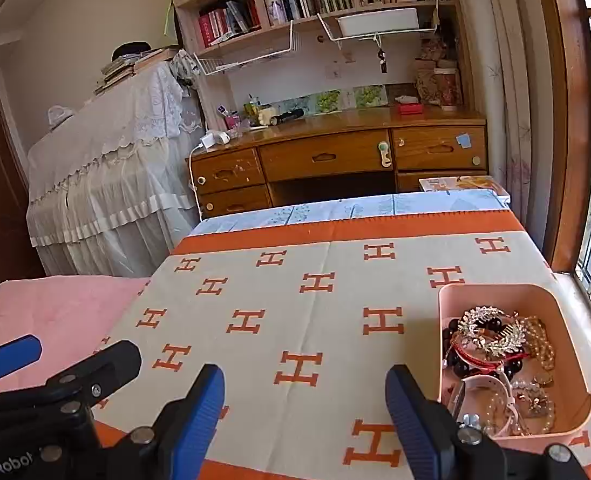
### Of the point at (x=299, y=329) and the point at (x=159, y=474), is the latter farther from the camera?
nope

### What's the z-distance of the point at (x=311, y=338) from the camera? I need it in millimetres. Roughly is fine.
358 mm

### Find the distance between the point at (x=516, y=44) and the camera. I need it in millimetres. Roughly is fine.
708 mm

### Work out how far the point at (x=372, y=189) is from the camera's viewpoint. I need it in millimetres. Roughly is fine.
1209 mm

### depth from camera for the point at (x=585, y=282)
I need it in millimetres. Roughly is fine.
693 mm

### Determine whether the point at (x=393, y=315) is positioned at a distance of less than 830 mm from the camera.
yep

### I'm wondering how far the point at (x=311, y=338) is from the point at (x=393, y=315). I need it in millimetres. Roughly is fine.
98 mm

